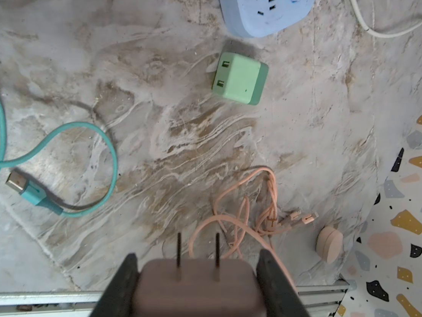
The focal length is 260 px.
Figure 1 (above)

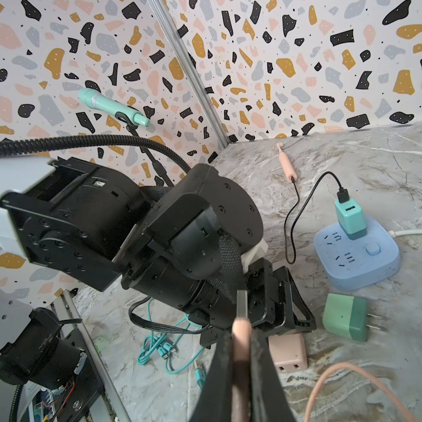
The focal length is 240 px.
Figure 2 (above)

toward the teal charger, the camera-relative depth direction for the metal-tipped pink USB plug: farther
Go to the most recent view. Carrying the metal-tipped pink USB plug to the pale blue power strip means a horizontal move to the right in the frame.
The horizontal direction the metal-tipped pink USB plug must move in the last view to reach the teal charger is right.
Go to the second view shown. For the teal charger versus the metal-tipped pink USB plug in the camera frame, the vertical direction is up.
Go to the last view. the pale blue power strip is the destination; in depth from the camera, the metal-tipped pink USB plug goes farther
